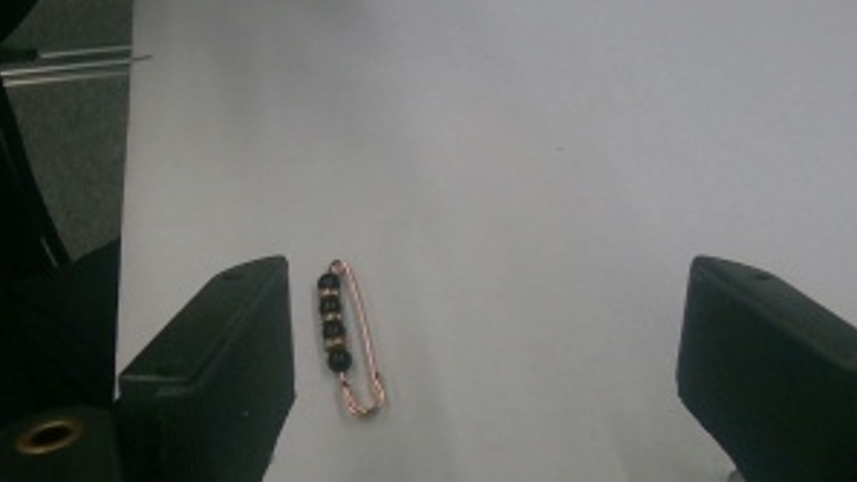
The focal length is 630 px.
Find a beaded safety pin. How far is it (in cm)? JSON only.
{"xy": [339, 275], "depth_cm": 21.6}
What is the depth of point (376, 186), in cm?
23.8
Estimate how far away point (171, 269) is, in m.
0.214
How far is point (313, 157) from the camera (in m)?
0.245
